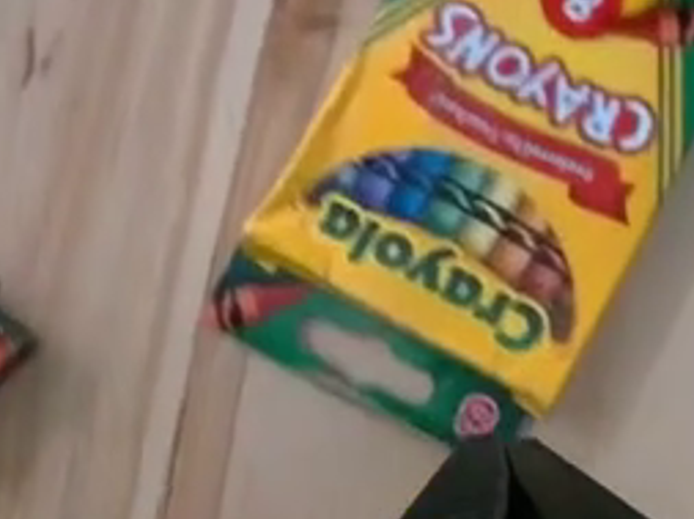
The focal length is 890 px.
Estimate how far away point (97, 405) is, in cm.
18.9
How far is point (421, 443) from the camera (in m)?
0.19
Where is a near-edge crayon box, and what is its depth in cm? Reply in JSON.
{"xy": [451, 221], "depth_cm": 18.2}
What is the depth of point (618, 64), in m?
0.19
